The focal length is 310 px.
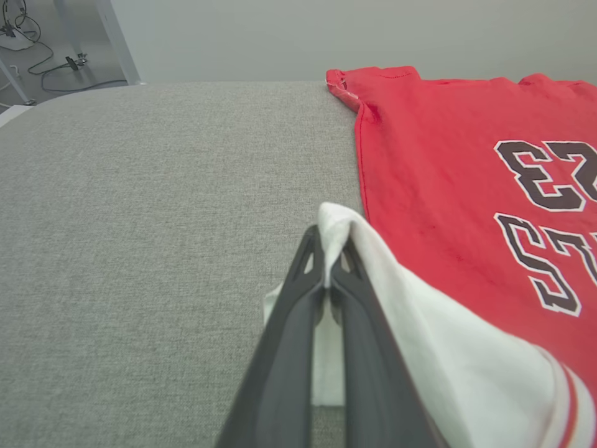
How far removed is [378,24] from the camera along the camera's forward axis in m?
0.492

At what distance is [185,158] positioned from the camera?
0.244 m

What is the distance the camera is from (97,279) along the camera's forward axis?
0.179 m

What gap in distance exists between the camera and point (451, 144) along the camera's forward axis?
0.812 feet

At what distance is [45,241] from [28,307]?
4.7cm

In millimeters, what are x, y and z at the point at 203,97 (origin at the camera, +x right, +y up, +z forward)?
(-101, 134, 320)

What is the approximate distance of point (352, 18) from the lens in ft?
1.604

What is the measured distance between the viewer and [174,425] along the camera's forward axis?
0.135 meters

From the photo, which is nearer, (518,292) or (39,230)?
(518,292)

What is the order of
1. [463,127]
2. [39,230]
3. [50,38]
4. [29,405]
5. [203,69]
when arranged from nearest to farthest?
[29,405] < [39,230] < [463,127] < [203,69] < [50,38]

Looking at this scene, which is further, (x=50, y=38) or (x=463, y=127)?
(x=50, y=38)

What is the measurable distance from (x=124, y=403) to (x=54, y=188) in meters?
0.177

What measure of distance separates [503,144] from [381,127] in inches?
4.14

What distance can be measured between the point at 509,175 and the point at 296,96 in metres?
0.212

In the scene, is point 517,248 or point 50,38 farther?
point 50,38

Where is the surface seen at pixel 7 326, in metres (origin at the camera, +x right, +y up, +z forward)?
(-0.157, -0.056, 0.164)

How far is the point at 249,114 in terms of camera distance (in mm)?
287

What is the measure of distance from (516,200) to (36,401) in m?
0.300

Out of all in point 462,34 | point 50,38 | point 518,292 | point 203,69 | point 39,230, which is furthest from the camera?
point 50,38

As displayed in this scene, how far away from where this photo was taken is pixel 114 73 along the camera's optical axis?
1.215 meters

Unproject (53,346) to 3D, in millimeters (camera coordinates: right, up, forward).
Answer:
(-125, -63, 157)

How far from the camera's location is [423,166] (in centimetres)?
22.9

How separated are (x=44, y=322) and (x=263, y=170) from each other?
159 mm
